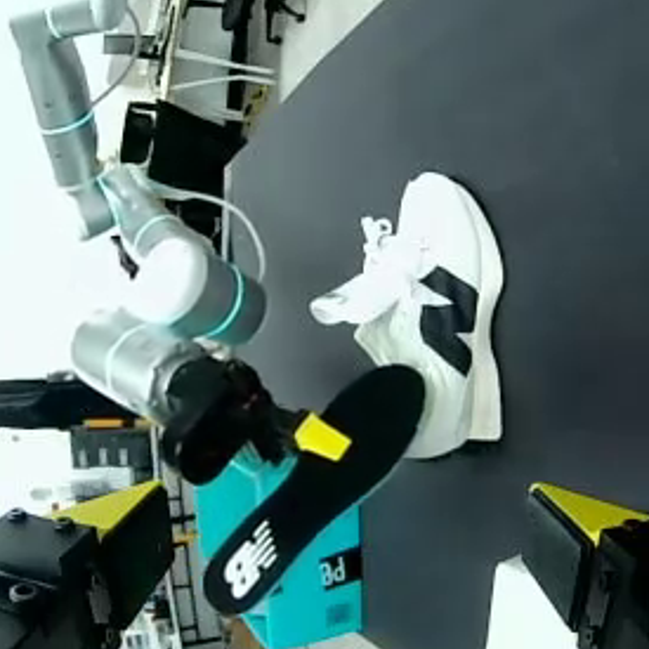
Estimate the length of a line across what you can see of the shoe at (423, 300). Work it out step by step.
Physical size ≈ 24.6 cm
Endpoints: (367, 218), (502, 417)
Size in pixels = √((502 - 367)² + (417 - 218)²) = 240 px
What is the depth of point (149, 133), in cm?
224.4
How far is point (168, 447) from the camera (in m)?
0.399
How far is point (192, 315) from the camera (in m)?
0.603
